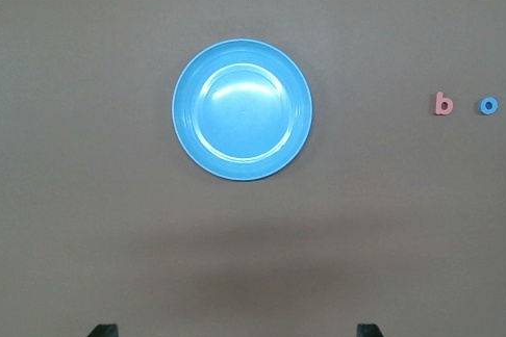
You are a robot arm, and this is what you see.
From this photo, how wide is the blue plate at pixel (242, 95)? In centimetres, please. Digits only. 19.6
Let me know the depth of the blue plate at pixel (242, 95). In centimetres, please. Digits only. 58.2
